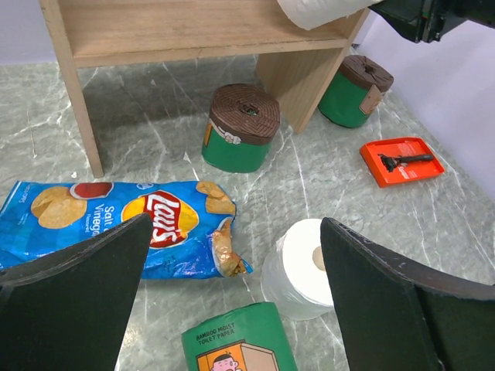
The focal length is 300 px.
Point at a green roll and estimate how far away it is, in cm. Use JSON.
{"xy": [244, 339], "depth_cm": 29.6}
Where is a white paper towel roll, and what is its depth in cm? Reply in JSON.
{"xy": [308, 15], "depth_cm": 37.7}
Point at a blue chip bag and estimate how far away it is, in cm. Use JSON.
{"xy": [45, 218], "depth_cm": 38.1}
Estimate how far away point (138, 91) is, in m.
0.587
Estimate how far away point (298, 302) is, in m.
0.365
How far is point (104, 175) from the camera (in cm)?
47.4
